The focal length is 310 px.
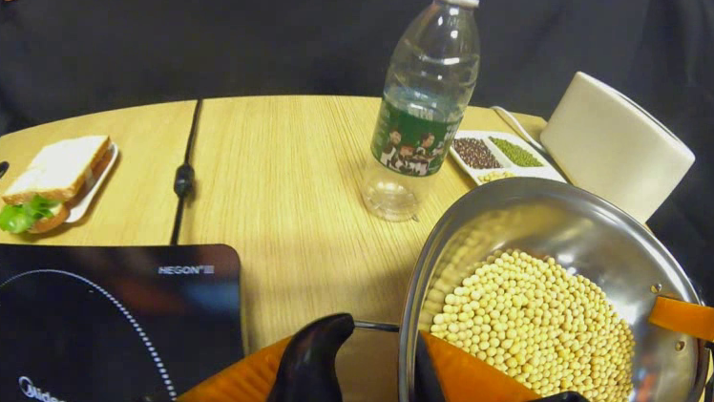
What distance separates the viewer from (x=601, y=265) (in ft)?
0.654

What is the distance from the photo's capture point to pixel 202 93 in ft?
1.292

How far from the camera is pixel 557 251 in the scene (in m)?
0.213

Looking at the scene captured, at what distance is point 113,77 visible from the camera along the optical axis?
0.314 metres

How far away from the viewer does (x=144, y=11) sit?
0.252 metres

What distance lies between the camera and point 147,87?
1.154 feet

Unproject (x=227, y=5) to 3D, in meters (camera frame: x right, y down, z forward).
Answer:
(-0.162, -0.284, 0.286)

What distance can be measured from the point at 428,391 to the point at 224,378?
0.076 m

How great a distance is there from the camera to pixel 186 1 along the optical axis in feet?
0.858

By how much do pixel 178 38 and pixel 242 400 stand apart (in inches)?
17.79

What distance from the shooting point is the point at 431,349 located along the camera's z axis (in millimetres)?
116

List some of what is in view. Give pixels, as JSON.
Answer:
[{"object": "induction cooktop", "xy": [104, 316]}, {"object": "pot", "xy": [600, 240]}]

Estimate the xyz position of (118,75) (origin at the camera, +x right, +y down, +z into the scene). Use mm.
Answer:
(-355, -216, 316)
